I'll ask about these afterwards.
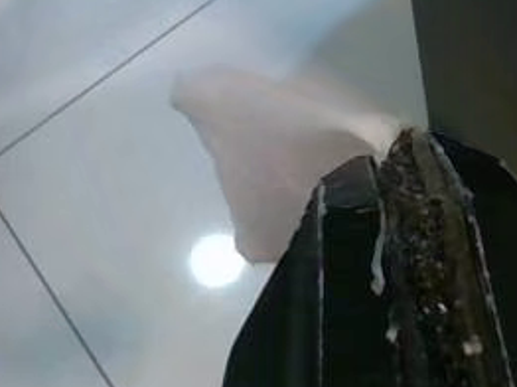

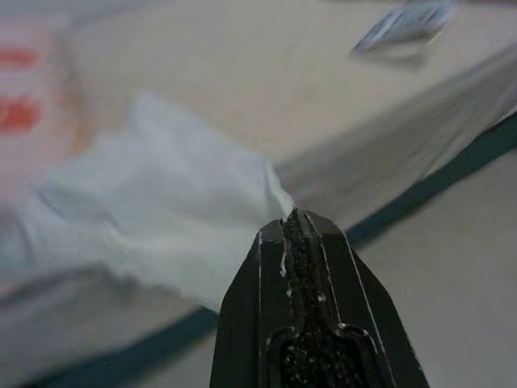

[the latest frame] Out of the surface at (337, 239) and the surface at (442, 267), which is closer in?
It's the surface at (337, 239).
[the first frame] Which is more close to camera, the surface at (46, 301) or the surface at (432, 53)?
Looks like the surface at (432, 53).
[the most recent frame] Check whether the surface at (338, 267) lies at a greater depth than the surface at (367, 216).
no
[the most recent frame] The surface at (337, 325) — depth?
It's about 60 millimetres away.
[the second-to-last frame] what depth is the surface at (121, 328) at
Close to 846 millimetres.
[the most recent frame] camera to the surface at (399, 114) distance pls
Roughly 561 millimetres from the viewpoint.
